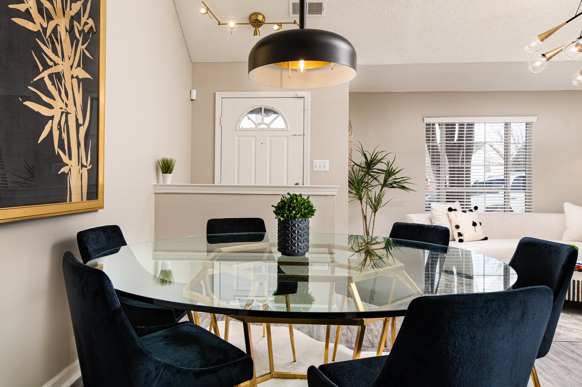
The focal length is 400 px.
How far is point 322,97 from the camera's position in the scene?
4.40 m

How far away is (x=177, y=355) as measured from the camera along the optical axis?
52.0 inches

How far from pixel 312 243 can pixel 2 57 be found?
65.7 inches

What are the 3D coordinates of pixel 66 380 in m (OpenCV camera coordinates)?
(-1.15, 0.95, 1.99)

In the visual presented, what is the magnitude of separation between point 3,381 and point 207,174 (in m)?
3.11

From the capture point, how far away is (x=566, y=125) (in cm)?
552

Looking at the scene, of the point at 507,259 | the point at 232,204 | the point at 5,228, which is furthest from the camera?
the point at 507,259

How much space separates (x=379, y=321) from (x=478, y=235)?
2261 millimetres

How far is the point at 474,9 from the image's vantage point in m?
3.81

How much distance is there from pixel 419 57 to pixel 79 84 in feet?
11.5

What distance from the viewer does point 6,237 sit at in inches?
60.1

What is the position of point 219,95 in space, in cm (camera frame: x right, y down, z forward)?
(-82, -111, 443)

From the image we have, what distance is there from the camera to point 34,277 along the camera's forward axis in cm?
171

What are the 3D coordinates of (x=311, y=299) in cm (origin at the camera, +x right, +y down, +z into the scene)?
(6, 30, 115)

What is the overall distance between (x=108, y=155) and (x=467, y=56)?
3.75 m

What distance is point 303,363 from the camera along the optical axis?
2321 mm

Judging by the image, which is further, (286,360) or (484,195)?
(484,195)

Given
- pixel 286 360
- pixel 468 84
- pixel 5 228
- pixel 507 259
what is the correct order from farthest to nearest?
1. pixel 468 84
2. pixel 507 259
3. pixel 286 360
4. pixel 5 228

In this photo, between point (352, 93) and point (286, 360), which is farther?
point (352, 93)

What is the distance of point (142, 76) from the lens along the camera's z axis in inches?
116

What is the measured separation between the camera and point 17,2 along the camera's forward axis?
4.93 feet

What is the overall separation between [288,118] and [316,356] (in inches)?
107
